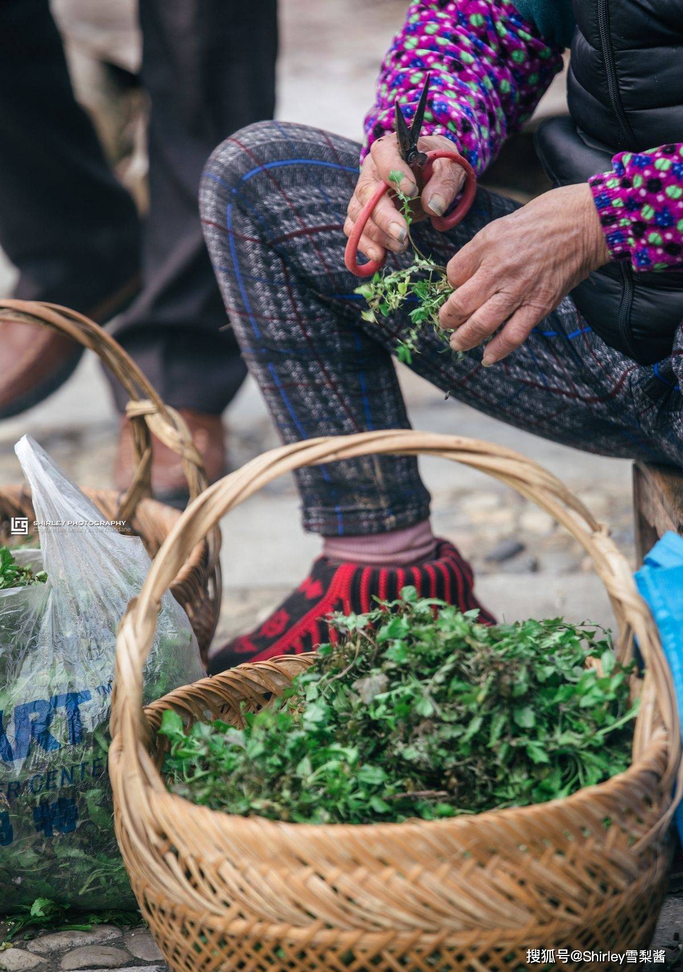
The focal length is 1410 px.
what depth is the red knitted sock at (346, 599) at
A) 1.768 m
B) 1.124 m
B) 1.124 m
How far does the herb sprig in hand at (408, 288) lie from the point of view of this shot?
A) 0.605 m
B) 1.026 m
C) 1.739 m
D) 0.357 m
B) 1.026 m
which one is more distant the pink sock cuff at (383, 547) or the green herbs in basket at (418, 723)
A) the green herbs in basket
B) the pink sock cuff
B) the pink sock cuff
I'm wondering how far the red handled scissors at (423, 178) is from the herb sprig in hand at (408, 288).
A) 0.300 m
B) 0.088 m
C) 0.163 m
B) 0.088 m
What's the z-distance of the red handled scissors at (423, 178) from the camera?
A) 0.536 m
B) 0.970 m
B) 0.970 m
Distance of pixel (392, 694) from the lens?
A) 1.269 m
B) 0.822 m
C) 0.345 m
D) 0.533 m
B) 0.822 m
